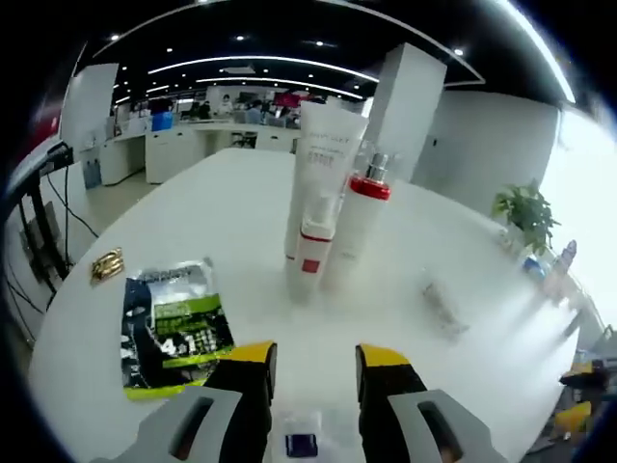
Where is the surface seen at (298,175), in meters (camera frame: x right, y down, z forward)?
(-0.017, -0.067, 0.167)

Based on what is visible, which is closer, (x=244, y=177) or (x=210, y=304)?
(x=210, y=304)

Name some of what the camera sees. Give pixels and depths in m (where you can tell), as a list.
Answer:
- green sachet (174,324): 0.148 m
- smaller red-banded bottle (310,254): 0.178 m
- round white table (222,206): 0.346 m
- red-collared pump bottle (359,227): 0.193 m
- clear bottle (442,307)
- upright white tube (323,164): 0.162 m

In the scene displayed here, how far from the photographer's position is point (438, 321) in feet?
0.752

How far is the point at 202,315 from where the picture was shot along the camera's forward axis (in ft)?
0.550

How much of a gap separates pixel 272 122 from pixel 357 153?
411.5cm

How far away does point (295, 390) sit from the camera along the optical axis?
137 mm

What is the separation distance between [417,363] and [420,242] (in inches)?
11.71

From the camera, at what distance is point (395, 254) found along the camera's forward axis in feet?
1.120

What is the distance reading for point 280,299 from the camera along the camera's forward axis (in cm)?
21.2

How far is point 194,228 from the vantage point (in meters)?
0.277

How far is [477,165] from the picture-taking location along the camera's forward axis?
1.883m

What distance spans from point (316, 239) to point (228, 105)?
5617mm

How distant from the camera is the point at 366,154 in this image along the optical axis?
6.43 inches

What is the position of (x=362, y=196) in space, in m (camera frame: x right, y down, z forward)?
(0.040, -0.050, 0.175)

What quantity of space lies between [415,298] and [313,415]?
8.11 inches

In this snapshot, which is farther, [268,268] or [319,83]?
[319,83]

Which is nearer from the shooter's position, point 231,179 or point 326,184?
point 326,184
